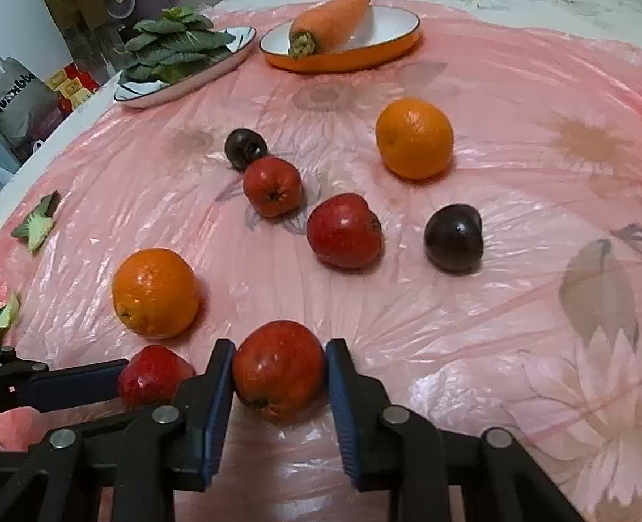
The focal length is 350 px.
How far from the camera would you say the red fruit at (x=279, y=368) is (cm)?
about 9.9 centimetres
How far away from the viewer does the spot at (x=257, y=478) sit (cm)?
about 10.5 centimetres
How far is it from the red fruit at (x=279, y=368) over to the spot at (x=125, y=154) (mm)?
about 244 millimetres
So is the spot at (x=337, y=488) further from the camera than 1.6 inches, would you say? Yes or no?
yes
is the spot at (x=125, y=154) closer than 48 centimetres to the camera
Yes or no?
yes
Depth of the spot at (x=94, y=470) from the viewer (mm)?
about 56 millimetres
